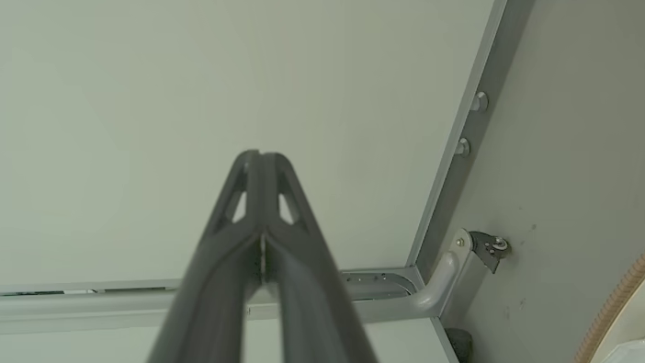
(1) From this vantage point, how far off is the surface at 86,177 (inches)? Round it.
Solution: 28 inches.
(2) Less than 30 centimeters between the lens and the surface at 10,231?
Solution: Nope.
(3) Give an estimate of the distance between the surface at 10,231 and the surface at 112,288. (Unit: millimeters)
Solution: 224 millimeters.
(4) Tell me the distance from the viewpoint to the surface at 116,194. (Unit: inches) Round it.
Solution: 29 inches.
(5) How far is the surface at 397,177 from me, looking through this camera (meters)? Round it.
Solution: 0.86 meters.
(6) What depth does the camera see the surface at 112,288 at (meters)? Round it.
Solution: 0.87 meters.
